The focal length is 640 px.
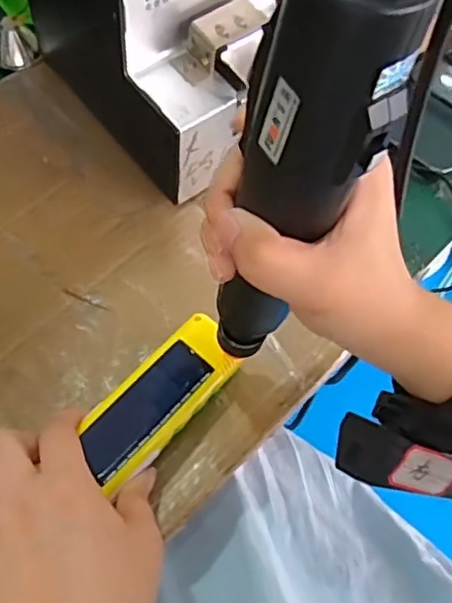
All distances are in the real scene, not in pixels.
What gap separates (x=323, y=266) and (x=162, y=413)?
6.20 inches

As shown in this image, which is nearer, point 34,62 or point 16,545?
point 16,545

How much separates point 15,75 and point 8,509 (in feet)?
1.170

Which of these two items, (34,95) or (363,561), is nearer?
(363,561)

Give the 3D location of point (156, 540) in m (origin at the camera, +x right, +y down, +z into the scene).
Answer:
(-0.034, 0.118, 0.306)

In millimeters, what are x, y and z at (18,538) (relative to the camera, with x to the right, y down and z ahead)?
(-92, 105, 275)

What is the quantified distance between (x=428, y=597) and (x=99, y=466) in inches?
9.14

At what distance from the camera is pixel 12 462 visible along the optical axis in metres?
0.302

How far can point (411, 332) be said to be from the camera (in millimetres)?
279

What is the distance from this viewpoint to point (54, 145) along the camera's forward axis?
474 mm

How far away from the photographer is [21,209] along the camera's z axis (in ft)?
1.466

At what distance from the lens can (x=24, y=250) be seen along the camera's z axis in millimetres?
431

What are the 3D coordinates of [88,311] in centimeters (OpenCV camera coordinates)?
(-9.1, 0.7, 41.4)

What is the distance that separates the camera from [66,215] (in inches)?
17.65

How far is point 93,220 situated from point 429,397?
10.23 inches

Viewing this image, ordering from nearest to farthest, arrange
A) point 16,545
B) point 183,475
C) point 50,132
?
point 16,545
point 183,475
point 50,132

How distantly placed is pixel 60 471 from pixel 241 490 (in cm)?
15.9

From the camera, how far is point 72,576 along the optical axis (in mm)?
268

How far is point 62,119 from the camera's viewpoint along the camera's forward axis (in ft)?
1.585

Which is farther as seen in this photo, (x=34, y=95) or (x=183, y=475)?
(x=34, y=95)

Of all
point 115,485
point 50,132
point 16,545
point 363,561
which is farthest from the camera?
point 50,132

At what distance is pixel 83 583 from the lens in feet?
0.884

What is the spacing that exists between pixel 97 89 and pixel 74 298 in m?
0.159
